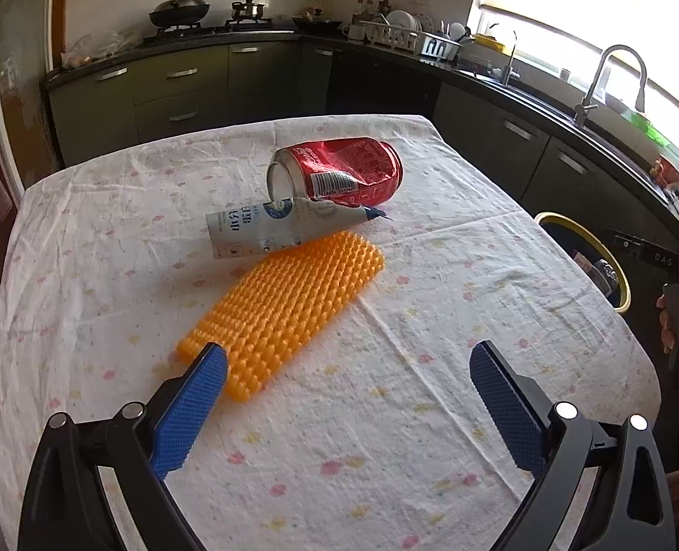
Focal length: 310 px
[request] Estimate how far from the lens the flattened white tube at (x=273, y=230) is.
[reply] approximately 201 millimeters
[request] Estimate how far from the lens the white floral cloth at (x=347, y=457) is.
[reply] approximately 139 millimeters
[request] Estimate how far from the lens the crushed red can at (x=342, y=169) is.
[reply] approximately 231 millimeters
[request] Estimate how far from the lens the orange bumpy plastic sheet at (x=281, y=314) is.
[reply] approximately 160 millimeters
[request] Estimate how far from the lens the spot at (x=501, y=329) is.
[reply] approximately 209 millimeters
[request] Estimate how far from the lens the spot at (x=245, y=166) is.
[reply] approximately 311 millimeters
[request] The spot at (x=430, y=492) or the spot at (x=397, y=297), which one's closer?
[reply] the spot at (x=430, y=492)
